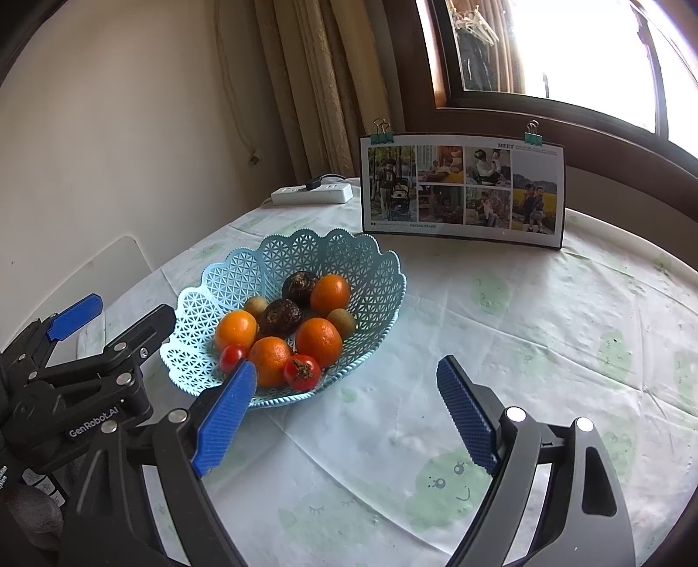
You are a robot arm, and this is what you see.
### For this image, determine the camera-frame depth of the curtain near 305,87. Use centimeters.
~66.5 centimeters

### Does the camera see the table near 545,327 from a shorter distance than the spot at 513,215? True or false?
True

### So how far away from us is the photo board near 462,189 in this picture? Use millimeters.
~314 millimeters

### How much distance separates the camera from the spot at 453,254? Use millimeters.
~311 millimeters

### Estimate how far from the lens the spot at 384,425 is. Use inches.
~6.5 inches

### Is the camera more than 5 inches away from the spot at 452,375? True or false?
False

